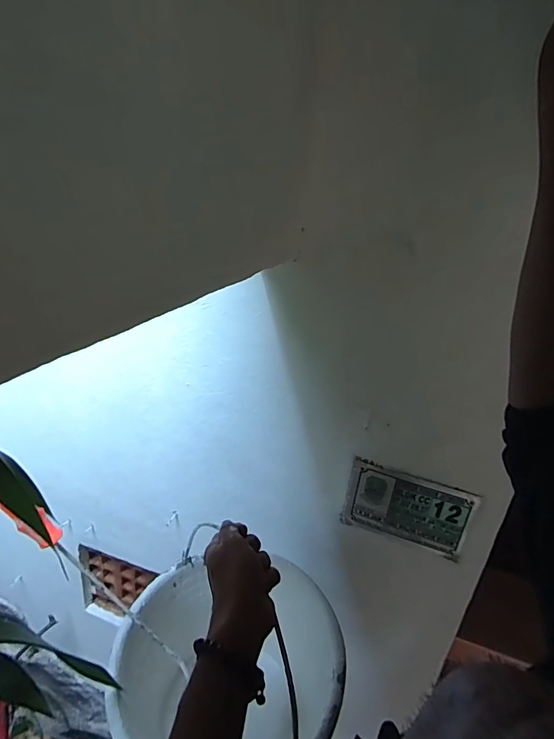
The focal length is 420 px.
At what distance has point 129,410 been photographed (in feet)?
3.34

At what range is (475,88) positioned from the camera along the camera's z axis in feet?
1.97

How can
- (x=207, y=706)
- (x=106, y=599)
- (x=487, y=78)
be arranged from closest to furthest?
1. (x=207, y=706)
2. (x=487, y=78)
3. (x=106, y=599)

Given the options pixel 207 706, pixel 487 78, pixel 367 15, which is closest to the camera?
pixel 207 706

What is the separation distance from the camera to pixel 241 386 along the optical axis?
2.938ft

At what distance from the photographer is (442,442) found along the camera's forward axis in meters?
0.80

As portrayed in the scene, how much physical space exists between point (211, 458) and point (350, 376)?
15.23 inches

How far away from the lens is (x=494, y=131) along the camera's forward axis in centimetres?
60.2

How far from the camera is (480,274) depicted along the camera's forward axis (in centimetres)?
69.1

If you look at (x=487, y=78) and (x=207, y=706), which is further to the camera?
(x=487, y=78)

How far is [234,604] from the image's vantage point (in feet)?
1.25

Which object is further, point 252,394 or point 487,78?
point 252,394

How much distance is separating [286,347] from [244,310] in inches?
4.27

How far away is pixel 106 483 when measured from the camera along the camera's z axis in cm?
115.0

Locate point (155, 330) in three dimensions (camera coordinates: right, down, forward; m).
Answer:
(-0.259, -0.084, 0.904)

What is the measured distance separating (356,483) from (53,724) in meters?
1.63

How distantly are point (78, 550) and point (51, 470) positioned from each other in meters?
0.27

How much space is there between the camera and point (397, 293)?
77.8 centimetres

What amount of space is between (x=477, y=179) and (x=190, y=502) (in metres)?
0.92

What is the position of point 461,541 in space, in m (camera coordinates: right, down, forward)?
(0.365, 0.341, 0.838)

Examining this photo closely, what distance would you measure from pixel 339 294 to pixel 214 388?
33.5 cm

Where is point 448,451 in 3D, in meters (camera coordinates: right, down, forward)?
(0.324, 0.154, 0.799)

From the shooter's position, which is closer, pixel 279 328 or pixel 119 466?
pixel 279 328
